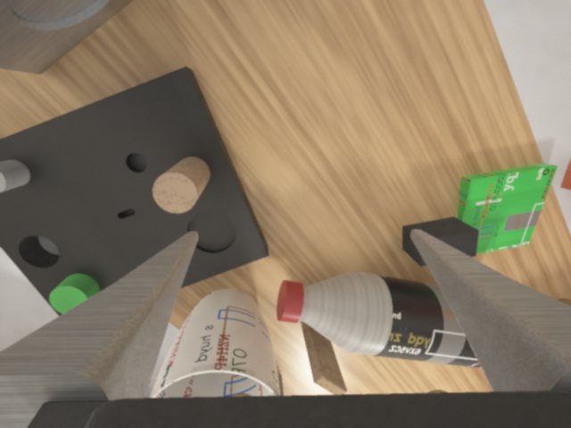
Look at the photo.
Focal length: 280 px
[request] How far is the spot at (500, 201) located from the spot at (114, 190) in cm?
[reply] 29
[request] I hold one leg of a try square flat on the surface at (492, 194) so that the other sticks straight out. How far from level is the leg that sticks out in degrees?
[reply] 82
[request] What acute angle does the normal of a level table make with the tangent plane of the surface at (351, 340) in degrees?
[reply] 62
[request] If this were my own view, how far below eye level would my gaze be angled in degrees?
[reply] 69
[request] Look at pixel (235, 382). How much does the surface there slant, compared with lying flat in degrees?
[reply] 82
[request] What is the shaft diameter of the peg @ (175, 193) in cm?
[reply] 2
